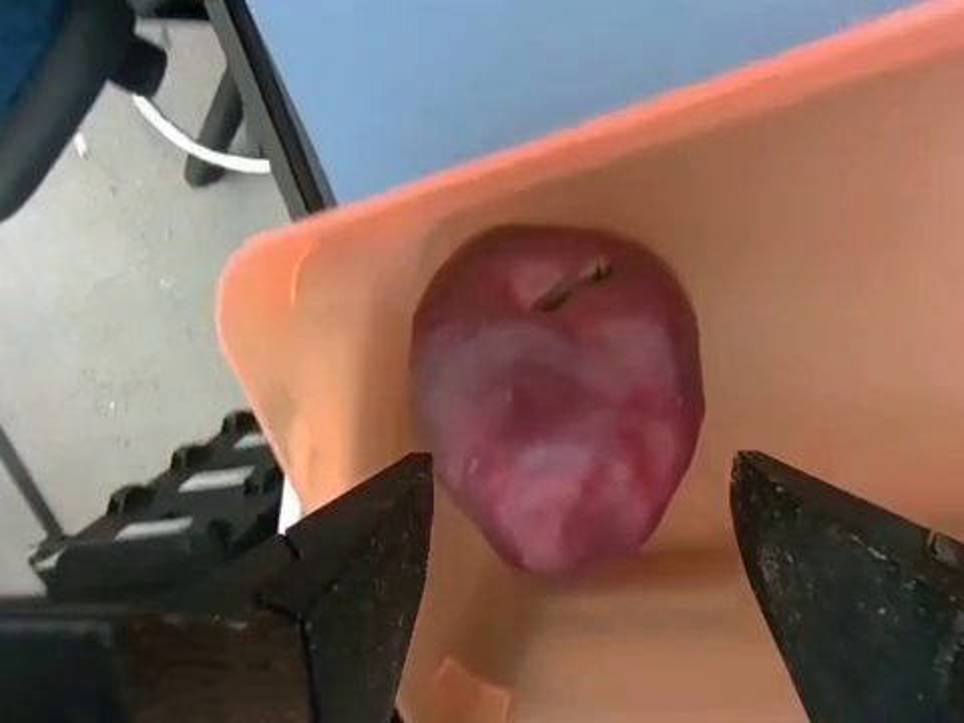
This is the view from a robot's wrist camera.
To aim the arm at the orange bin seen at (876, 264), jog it 7 cm right and 3 cm up.
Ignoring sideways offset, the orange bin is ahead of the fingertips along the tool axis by 5 cm.
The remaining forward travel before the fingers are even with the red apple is 3 cm.
